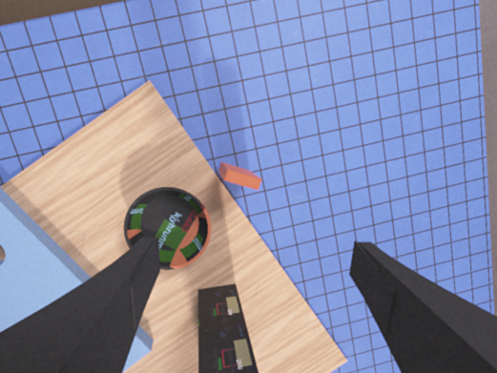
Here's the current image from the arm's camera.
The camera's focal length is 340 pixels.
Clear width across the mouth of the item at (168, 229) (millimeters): 59 mm
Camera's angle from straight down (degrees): 12 deg
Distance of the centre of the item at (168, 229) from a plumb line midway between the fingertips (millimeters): 50 mm
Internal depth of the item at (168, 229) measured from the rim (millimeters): 17 mm
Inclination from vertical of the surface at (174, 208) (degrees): 90 deg
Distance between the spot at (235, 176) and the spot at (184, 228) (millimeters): 75 mm
